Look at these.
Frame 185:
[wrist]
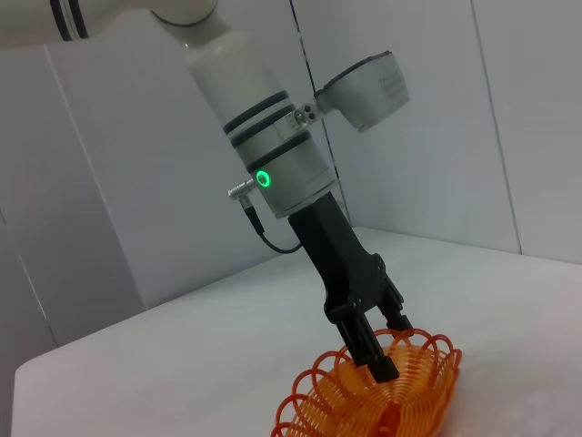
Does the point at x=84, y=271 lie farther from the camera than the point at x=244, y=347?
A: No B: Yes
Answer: B
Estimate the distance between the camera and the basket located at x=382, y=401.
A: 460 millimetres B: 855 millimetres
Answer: A
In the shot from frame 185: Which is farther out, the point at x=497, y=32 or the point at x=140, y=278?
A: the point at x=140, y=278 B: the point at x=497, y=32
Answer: A
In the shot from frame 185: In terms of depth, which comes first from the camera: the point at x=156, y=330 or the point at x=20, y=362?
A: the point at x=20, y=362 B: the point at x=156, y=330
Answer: B
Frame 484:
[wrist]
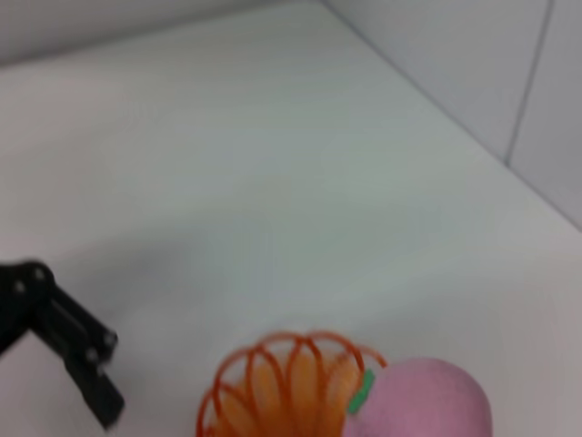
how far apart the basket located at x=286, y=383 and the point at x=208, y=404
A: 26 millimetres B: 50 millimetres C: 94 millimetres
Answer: B
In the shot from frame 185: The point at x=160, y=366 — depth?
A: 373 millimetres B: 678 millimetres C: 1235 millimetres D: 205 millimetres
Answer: B
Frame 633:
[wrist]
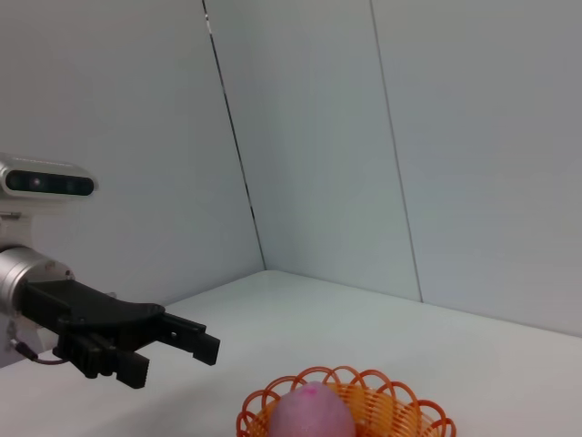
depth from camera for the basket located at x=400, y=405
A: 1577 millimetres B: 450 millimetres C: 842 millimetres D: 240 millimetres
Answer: B
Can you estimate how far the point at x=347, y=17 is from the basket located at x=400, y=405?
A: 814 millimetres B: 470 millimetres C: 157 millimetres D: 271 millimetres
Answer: B
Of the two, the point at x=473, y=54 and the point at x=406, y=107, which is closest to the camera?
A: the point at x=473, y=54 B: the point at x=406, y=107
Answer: A
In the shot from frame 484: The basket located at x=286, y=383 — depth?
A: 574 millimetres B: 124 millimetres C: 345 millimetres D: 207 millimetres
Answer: C
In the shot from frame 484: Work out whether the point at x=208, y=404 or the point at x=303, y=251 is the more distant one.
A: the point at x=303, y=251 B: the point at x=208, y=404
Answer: A
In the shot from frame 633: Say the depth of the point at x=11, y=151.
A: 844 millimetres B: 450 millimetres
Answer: A
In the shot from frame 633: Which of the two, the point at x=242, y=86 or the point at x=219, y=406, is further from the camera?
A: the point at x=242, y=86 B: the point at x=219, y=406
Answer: A
